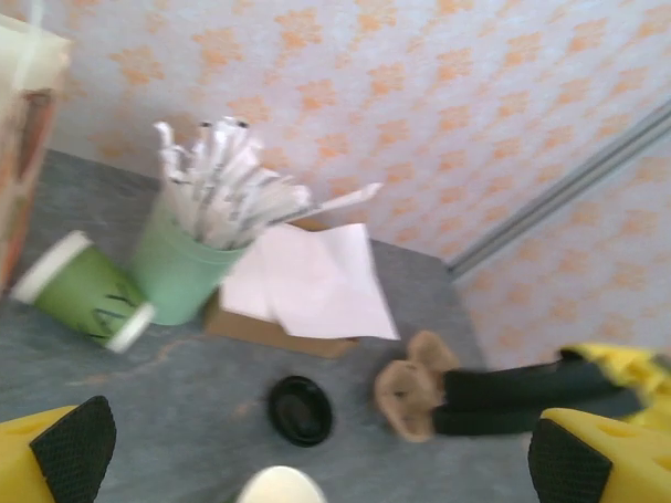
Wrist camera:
How much reach is still needed along the approach axis to get level with the cup at 75,284, in metres?
0.286
Tell me the sideways offset of the cup at 75,284 relative to the end effector. I need it in metres. Count right as positive.
-0.228
